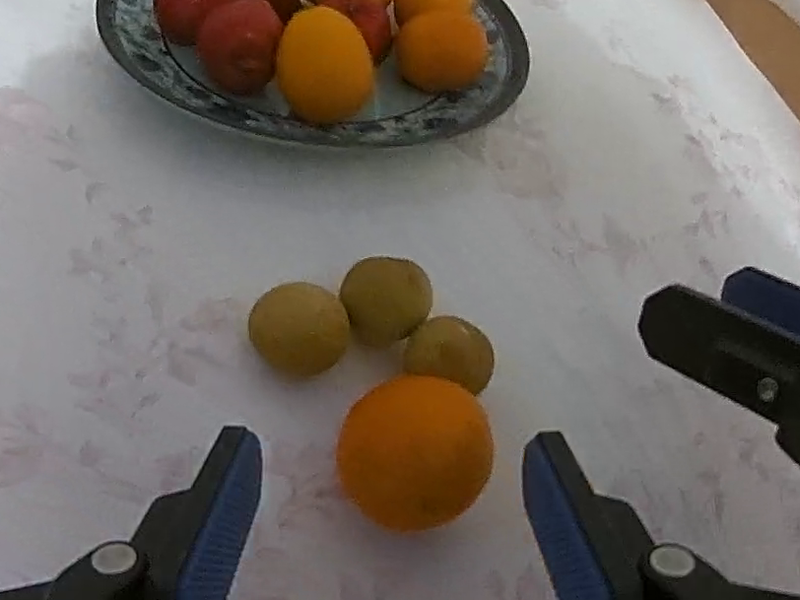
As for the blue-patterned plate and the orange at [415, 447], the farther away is the blue-patterned plate.
